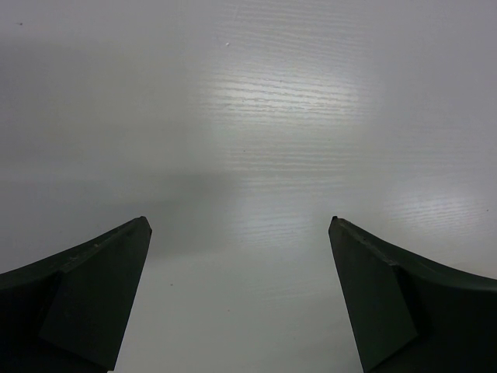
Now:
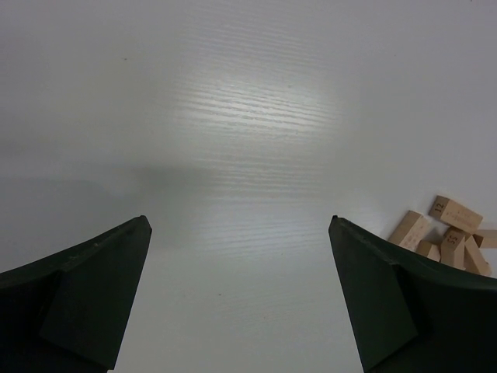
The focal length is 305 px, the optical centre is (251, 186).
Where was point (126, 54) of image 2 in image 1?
[21, 17]
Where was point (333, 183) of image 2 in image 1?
[297, 158]
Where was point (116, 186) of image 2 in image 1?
[33, 167]
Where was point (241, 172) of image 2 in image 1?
[178, 147]
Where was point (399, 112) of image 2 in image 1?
[376, 70]
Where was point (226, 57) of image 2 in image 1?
[142, 14]
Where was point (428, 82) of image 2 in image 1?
[413, 31]
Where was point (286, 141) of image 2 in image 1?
[230, 110]
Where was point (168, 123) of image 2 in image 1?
[84, 95]
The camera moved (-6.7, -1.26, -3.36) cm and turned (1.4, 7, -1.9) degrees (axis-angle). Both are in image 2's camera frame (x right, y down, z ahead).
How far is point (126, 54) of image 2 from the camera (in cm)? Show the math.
Match in image 1: (21, 17)
Lens distortion: small
Corrected for the turn = (21, 17) rotated by (-1.4, -7, 1.9) degrees = (-33, 0)
Disparity in x = -33 - 126 = -159 px
Pixels from centre = -33 - 251 = -284 px
Depth = (focal length * move right - pixels from centre * move ahead) / disparity = (305 * (-6.7) - (-284) * (-3.36)) / (-159) = (-2043.5 - 954.24) / (-159) = -2997.74 / (-159) = 18.9 cm
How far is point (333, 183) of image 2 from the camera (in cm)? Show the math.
Match in image 1: (297, 158)
Lens distortion: small
Corrected for the turn = (297, 158) rotated by (-1.4, -7, 1.9) degrees = (260, 167)
Disparity in x = 260 - 333 = -73 px
Pixels from centre = 260 - 251 = 9 px
Depth = (focal length * move right - pixels from centre * move ahead) / disparity = (305 * (-6.7) - 9 * (-3.36)) / (-73) = (-2043.5 - (-30.24)) / (-73) = -2013.26 / (-73) = 27.6 cm
